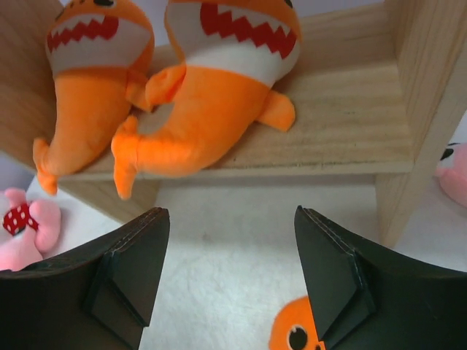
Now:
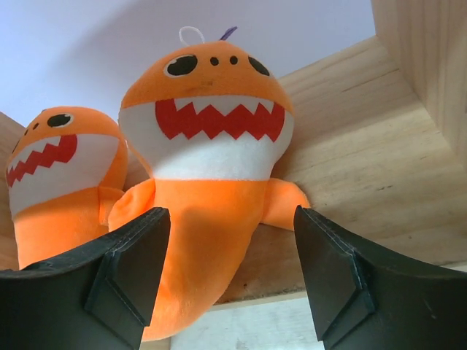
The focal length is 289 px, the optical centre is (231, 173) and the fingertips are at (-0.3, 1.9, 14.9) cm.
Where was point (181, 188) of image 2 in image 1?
[207, 74]
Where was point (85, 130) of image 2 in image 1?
[126, 16]
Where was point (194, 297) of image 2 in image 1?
[201, 150]
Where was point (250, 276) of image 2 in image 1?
[240, 154]
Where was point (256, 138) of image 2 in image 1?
[271, 51]
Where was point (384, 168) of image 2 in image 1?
[354, 100]
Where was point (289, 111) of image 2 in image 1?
[299, 40]
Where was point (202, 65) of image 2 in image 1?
out of view
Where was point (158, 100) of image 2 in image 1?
[205, 2]
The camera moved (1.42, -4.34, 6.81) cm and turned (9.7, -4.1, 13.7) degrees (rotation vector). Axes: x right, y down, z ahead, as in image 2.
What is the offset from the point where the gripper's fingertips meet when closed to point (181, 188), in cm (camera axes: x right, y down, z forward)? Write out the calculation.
Same point in image 1: (207, 74)
Lens distortion: small
With the camera's turn undone = (207, 74) rotated by (-9.7, 4.1, -13.7) degrees = (212, 132)
Shift in y = 132 - 188 = -56 px
Pixels from centre = 132 - 173 = -41 px
Depth = (focal length * move down - pixels from centre * move ahead) / shift = (289 * (-4.34) - (-41) * 6.81) / (-56) = (-1254.26 - (-279.21)) / (-56) = -975.05 / (-56) = 17.4 cm
Right of the camera = (x - centre x) * depth / focal length = (181 - 231) * 17.4 / 289 = -3.0 cm
Down from the camera = (y - centre y) * depth / focal length = (188 - 173) * 17.4 / 289 = 0.9 cm
From the fingertips = (right, down, depth) - fingertips = (-3.0, 0.9, 17.4) - (-0.3, 1.9, 14.9) = (-2.7, -1.0, 2.5) cm
Between the fingers? no
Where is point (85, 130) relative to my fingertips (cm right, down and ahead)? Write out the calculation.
Same point in image 1: (126, 16)
Lens distortion: small
With the camera's turn undone = (126, 16) rotated by (-9.7, 4.1, -13.7) degrees = (129, 101)
Shift in x = 129 - 85 = 44 px
Pixels from centre = 129 - 231 = -102 px
Depth = (focal length * move right - pixels from centre * move ahead) / shift = (289 * 1.42 - (-102) * 6.81) / 44 = (410.38 - (-694.62)) / 44 = 1105 / 44 = 25.1 cm
Right of the camera ~ -12.9 cm
Down from the camera ~ -3.8 cm
From the fingertips = (right, down, depth) - fingertips = (-12.9, -3.8, 25.1) - (-0.3, 1.9, 14.9) = (-12.6, -5.7, 10.2) cm
Between the fingers? no
